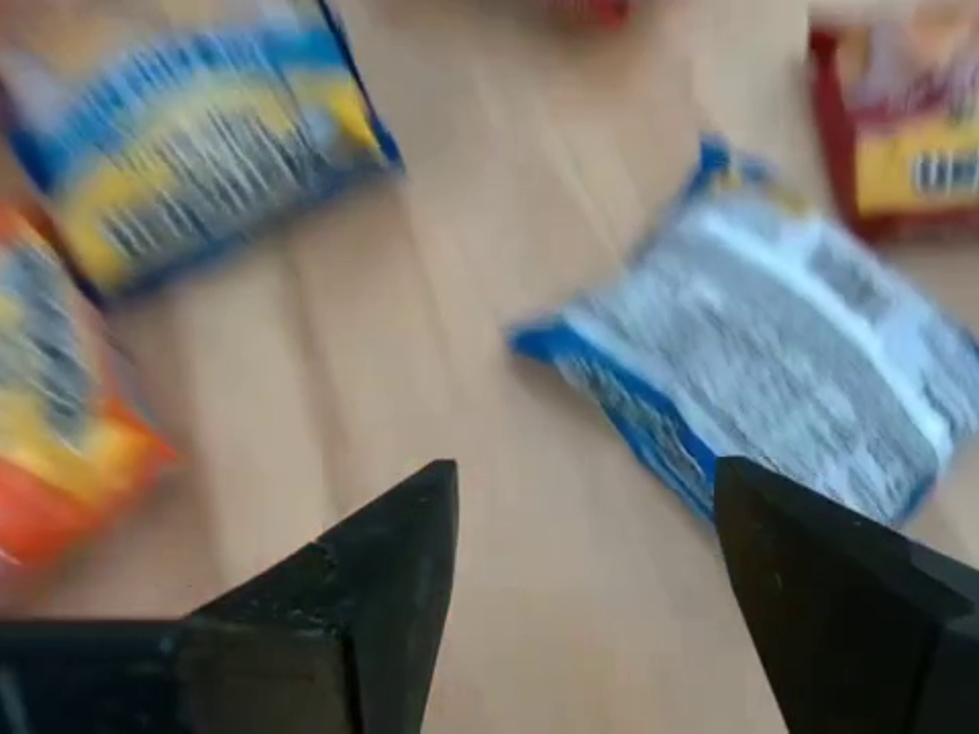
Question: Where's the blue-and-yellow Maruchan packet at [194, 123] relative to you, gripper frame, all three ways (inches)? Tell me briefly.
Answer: About 5.0 inches left, 2.2 inches up and 6.0 inches forward.

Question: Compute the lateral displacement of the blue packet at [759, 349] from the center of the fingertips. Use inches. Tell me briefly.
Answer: Around 2.5 inches right.

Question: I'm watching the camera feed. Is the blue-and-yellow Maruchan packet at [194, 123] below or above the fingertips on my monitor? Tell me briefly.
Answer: The blue-and-yellow Maruchan packet at [194, 123] appears above the fingertips in the photo.

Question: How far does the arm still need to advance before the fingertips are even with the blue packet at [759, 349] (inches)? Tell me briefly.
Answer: Looks like 3.8 inches.

